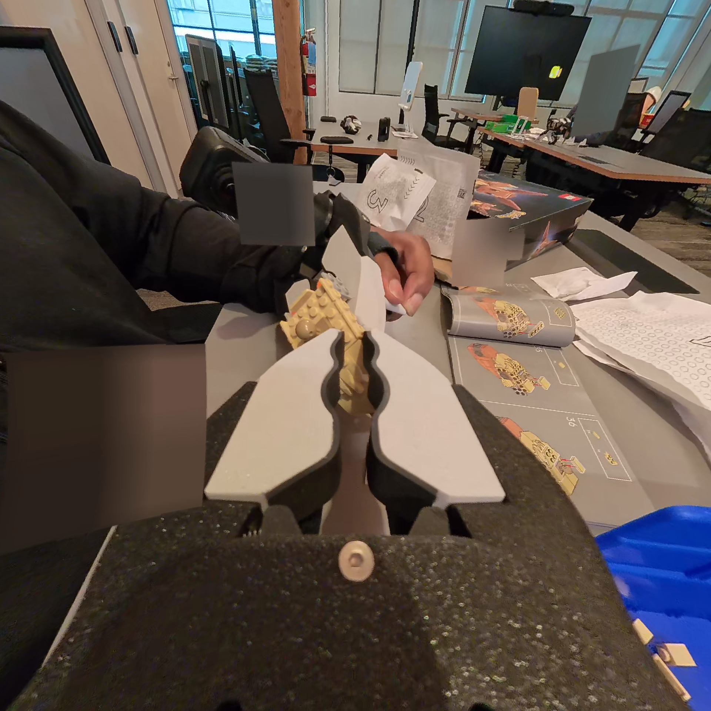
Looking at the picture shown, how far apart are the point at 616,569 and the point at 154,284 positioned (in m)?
0.479

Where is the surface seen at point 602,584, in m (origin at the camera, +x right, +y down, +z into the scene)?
(0.042, 0.039, 0.051)

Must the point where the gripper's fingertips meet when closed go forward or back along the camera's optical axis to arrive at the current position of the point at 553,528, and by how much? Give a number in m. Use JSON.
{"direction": "back", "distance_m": 0.086}

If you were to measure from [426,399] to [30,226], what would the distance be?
310 mm

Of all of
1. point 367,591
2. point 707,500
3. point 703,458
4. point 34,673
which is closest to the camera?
point 367,591

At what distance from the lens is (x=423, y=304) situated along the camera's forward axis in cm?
39.1

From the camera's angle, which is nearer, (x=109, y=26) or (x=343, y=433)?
(x=343, y=433)

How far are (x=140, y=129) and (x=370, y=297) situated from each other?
11.435ft

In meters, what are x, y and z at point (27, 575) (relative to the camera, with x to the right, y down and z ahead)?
(-0.182, 0.122, 0.166)

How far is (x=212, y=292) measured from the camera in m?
0.368

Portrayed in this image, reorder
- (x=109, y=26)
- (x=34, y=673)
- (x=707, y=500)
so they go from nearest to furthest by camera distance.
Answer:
(x=34, y=673)
(x=707, y=500)
(x=109, y=26)

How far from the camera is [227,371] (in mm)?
286

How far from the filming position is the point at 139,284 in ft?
1.216

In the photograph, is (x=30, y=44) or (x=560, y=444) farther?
(x=30, y=44)

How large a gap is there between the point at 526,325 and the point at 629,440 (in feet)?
0.433

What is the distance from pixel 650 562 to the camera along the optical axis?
13.6 centimetres

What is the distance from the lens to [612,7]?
4583 millimetres

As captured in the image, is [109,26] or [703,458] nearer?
[703,458]

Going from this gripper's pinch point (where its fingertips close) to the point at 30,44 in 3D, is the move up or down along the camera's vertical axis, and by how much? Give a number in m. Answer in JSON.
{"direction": "up", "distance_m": 0.537}

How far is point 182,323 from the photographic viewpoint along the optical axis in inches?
17.39

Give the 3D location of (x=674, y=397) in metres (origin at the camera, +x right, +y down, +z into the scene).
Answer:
(0.293, 0.039, 0.273)

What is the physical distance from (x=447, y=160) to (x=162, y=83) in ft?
12.950

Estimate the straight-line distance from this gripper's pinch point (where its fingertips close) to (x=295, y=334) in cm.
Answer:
3.6

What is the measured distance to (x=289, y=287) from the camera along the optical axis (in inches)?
9.14

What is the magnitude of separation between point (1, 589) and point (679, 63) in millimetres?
8448

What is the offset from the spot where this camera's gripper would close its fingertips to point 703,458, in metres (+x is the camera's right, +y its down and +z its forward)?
(0.286, 0.094, 0.101)

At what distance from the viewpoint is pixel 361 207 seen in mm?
523
